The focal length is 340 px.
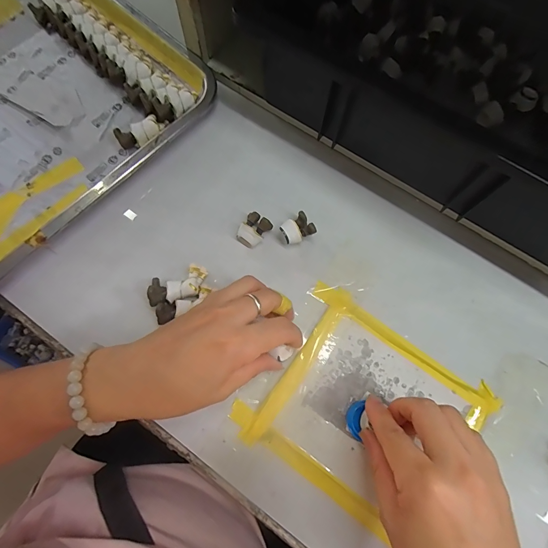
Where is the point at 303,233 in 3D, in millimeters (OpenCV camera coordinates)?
(26, -36, 292)

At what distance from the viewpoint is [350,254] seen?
0.304 meters

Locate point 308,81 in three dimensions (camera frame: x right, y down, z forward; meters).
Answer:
(0.032, -0.179, 0.312)

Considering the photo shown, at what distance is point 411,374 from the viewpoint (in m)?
0.273

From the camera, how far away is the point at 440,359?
11.01 inches

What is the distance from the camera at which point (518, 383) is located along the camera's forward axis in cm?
27.6

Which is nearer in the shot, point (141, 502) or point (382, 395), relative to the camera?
point (382, 395)

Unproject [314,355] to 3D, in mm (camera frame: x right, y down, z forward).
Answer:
(33, 67, 274)

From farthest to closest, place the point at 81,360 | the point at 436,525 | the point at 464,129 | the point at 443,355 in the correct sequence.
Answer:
the point at 464,129 > the point at 443,355 > the point at 81,360 > the point at 436,525

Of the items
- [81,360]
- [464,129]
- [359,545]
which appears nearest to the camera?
[81,360]

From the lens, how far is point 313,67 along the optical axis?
30.6cm

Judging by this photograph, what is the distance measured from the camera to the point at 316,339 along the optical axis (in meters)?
0.278

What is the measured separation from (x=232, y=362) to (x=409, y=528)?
0.423 ft

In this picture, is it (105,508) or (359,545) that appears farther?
(105,508)

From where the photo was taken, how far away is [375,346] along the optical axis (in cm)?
27.8

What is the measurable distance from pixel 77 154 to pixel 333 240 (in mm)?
254

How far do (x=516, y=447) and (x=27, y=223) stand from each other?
445 millimetres

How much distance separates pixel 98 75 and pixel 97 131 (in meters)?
0.066

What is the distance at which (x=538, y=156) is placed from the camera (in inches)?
11.86

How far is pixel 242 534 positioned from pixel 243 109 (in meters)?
0.419

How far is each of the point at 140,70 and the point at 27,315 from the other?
0.246 m

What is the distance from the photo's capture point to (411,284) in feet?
0.969

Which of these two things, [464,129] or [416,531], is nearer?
[416,531]
